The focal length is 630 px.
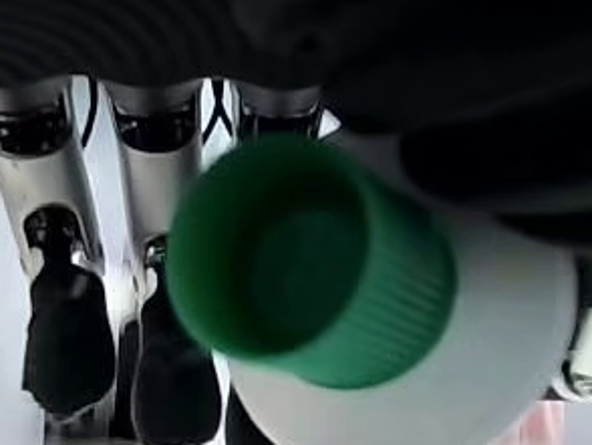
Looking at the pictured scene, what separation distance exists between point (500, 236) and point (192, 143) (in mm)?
70

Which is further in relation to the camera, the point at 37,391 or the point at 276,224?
the point at 37,391

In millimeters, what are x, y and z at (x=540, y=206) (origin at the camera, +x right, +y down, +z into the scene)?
(24, -1, 65)

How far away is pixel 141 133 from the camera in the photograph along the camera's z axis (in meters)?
0.12

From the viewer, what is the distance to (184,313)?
0.231 feet

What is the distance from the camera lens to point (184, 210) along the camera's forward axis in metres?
0.07

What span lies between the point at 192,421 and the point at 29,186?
0.06 m

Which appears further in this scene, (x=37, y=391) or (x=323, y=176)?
(x=37, y=391)

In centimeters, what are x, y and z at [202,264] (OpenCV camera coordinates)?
(-1.1, 0.5, 7.3)

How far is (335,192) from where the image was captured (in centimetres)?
7.5

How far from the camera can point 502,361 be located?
7.7 cm

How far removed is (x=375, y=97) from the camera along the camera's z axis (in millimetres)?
67

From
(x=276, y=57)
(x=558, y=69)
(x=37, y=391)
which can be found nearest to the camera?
(x=558, y=69)

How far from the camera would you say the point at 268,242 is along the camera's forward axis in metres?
0.07

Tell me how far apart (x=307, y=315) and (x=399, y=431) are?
2.5 centimetres

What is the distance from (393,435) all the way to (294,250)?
31 mm

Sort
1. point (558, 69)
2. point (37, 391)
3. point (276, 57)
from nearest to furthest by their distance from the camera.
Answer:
point (558, 69) < point (276, 57) < point (37, 391)

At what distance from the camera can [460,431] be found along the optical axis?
0.270 feet

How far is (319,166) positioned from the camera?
2.96 inches

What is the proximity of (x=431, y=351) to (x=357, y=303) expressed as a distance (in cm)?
1.9

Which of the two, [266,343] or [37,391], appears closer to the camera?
[266,343]

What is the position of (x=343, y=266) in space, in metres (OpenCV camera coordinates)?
(0.005, 0.005, 0.072)

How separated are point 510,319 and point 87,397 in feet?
0.27
